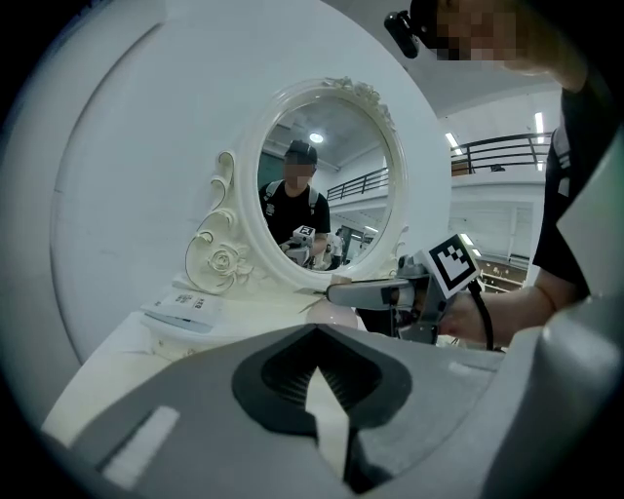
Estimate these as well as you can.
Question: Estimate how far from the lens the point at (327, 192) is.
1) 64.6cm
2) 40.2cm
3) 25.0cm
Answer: 2)

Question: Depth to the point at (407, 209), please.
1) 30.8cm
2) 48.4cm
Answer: 2)

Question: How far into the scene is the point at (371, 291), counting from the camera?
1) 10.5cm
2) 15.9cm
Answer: 2)

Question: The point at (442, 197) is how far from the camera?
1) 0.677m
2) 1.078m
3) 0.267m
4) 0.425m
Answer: 1)

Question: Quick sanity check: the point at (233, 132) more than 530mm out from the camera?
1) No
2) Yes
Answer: 1)

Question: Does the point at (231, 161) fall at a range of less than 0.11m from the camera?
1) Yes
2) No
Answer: 2)

